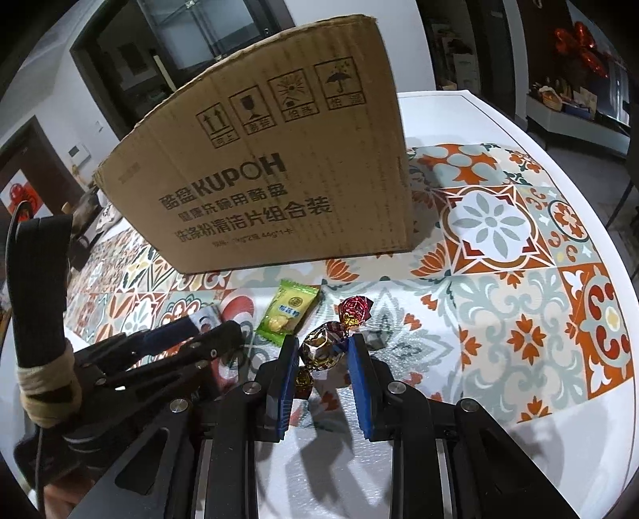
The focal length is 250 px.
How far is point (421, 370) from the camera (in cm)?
12.3
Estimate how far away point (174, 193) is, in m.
0.14
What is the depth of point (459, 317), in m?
0.13
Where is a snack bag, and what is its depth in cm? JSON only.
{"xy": [294, 298], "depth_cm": 16.7}
